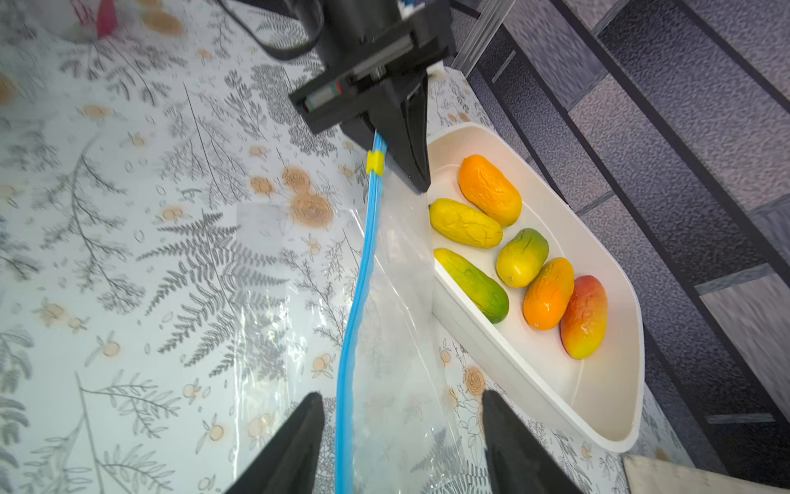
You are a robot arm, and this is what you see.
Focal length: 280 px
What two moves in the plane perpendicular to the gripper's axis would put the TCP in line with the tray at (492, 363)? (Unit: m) right 0.096 m / down 0.140 m
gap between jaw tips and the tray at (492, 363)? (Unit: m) approximately 0.225 m
